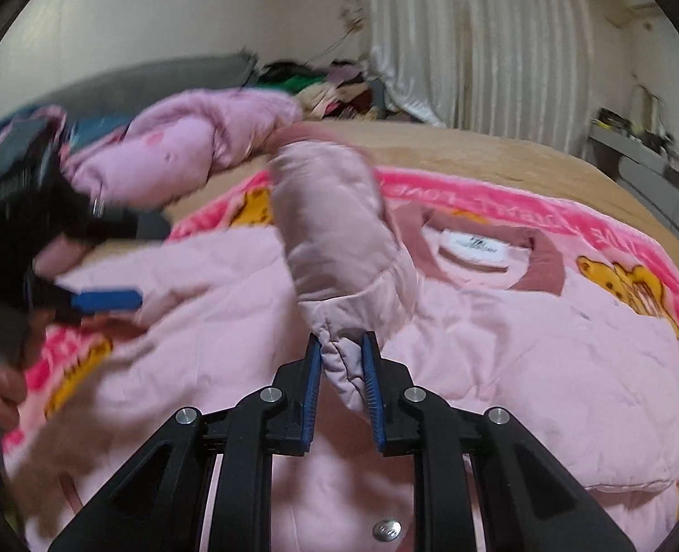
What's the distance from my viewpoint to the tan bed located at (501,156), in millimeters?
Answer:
approx. 790 millimeters
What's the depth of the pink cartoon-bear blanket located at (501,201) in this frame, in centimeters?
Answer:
approx. 45.5 centimeters
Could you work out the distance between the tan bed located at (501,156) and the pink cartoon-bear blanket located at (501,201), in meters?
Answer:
approx. 0.507 meters
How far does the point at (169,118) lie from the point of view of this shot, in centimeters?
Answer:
approx. 61.6 centimeters
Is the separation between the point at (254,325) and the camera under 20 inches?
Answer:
yes
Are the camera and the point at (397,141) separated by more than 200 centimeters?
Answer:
no
